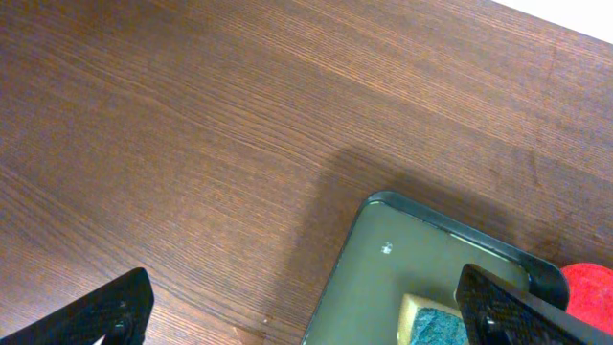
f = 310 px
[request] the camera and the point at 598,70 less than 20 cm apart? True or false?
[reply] false
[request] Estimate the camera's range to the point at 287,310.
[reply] Around 29.1 cm.
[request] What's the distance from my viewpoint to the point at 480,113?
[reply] Somewhere near 32.0 cm.
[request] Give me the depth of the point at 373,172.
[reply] Estimated at 31.0 cm.
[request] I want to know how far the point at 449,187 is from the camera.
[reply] I'd say 30.9 cm.
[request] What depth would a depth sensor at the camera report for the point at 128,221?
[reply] Somewhere near 30.1 cm.
